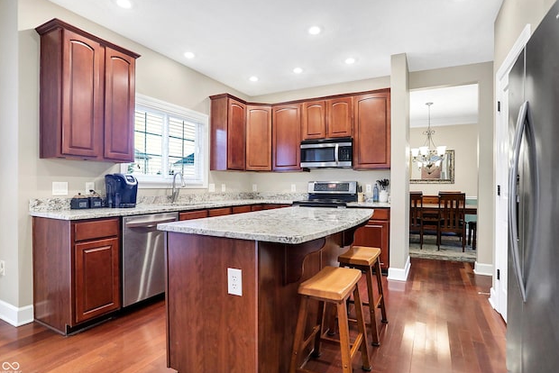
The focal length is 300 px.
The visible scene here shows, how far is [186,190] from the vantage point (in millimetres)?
4089

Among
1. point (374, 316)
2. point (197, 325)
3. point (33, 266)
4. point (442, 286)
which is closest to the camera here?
point (197, 325)

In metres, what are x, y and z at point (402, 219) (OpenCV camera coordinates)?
(1.50, 0.40, 3.67)

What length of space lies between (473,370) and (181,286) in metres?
1.81

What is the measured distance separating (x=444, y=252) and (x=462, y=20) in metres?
3.51

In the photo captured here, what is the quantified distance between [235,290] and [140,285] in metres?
1.69

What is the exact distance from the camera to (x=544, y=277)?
105cm

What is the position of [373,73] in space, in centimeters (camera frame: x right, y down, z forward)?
(135, -162, 433)

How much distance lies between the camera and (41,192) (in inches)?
102

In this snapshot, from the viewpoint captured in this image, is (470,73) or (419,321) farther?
(470,73)

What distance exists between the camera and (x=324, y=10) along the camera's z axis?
9.14 feet

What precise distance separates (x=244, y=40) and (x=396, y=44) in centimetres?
172

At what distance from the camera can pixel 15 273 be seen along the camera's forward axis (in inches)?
97.6

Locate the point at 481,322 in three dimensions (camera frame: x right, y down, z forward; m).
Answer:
(1.65, 1.12, 2.47)

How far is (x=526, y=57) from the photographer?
126 cm

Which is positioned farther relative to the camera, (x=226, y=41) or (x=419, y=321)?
(x=226, y=41)

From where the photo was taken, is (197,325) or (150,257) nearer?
(197,325)

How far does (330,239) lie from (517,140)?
130cm

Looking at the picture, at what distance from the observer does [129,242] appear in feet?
8.65

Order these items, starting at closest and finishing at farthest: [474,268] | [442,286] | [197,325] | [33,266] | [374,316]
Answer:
[197,325], [374,316], [33,266], [442,286], [474,268]

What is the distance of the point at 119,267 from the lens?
259 cm

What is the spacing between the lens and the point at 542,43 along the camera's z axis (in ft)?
3.55

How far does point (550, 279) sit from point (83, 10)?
3773 mm
